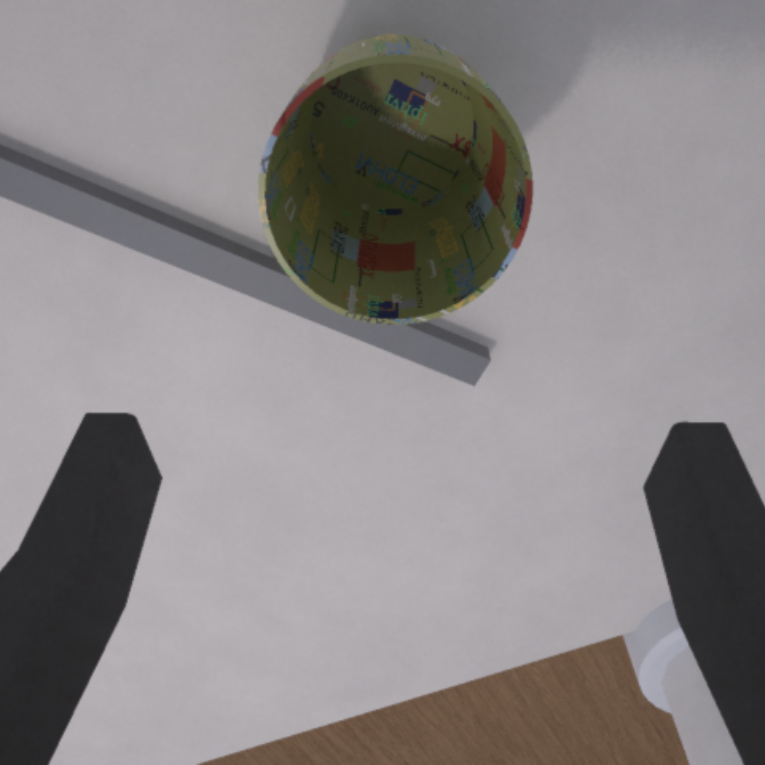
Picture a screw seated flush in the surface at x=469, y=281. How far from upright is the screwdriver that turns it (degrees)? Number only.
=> 89
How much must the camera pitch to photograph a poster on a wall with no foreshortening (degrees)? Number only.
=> 57
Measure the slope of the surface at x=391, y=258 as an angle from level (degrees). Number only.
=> 86
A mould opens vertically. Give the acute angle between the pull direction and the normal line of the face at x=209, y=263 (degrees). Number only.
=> 0
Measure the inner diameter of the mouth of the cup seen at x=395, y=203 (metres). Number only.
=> 0.064
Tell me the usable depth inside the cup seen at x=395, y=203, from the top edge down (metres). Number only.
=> 0.074
